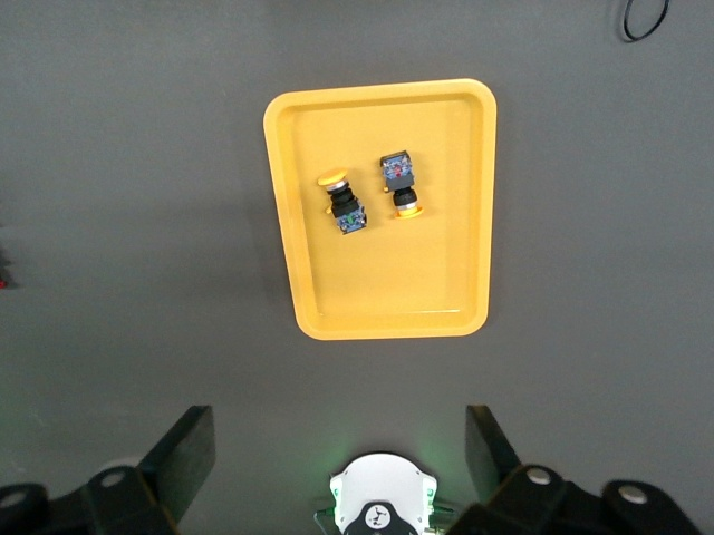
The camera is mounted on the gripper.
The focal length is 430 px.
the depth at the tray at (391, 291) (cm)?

About 61.5 cm from the camera.

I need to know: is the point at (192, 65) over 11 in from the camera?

yes

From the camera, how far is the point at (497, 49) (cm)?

Around 47.9 cm.

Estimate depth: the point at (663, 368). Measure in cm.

About 64.1 cm from the camera.

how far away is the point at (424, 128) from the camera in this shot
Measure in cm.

Around 51.7 cm.

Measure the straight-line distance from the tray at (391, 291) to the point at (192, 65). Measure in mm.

About 381 mm.

